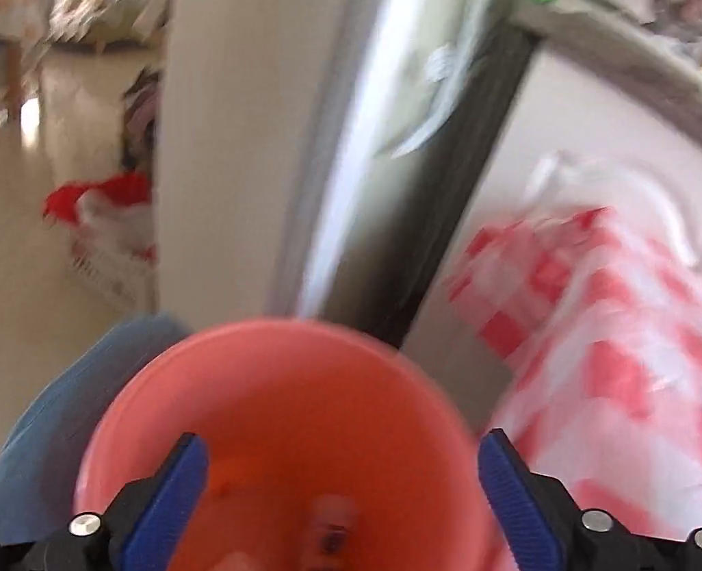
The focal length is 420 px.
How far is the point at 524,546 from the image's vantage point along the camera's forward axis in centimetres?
7.2

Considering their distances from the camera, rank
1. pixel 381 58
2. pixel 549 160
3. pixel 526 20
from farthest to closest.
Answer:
pixel 549 160 → pixel 526 20 → pixel 381 58

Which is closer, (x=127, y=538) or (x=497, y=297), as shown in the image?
(x=127, y=538)

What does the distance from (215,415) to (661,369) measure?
1.060 feet

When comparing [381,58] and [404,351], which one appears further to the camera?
[404,351]

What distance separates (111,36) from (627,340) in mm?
4182

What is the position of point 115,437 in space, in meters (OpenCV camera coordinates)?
(-0.115, 0.071, 0.172)

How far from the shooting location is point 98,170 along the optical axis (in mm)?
1347

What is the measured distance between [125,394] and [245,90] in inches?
9.22

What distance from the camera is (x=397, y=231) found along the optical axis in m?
0.667

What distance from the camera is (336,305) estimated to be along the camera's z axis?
0.578 metres

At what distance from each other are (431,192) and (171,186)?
0.467 m

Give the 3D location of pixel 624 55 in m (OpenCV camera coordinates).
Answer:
(0.312, -0.275, 0.356)

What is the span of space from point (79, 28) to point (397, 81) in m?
4.240

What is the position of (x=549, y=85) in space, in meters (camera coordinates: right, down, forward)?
(0.242, -0.251, 0.437)

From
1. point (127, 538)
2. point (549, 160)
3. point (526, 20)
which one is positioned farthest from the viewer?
point (549, 160)

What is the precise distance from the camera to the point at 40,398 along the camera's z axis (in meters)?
0.192

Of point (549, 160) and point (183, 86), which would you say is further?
point (549, 160)

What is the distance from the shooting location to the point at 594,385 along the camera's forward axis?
0.667 ft

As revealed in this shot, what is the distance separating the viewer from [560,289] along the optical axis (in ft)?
1.592

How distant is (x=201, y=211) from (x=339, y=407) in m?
0.236

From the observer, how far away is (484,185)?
0.538 metres

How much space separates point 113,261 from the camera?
0.809 m
